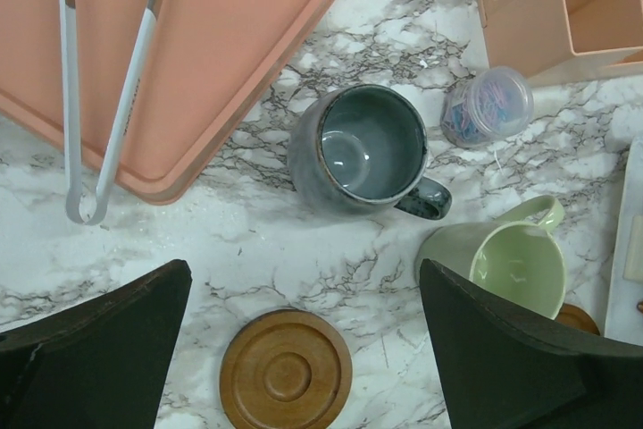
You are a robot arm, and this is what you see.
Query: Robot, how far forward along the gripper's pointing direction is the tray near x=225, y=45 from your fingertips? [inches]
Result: Looks like 8.5 inches.
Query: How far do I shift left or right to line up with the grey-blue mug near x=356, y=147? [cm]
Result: From here, 3.8 centimetres to the right.
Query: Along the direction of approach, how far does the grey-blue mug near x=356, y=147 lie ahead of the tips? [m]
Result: Looks like 0.181 metres.
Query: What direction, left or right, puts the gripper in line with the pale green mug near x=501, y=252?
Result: That's right.
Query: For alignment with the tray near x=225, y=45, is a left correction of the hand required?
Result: yes
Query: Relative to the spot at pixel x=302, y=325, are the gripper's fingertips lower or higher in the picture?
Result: In the picture, the gripper's fingertips appear higher than the spot at pixel x=302, y=325.
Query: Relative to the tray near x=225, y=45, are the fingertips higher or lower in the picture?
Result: In the picture, the fingertips appear lower than the tray near x=225, y=45.
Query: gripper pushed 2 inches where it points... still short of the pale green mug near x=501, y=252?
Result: yes
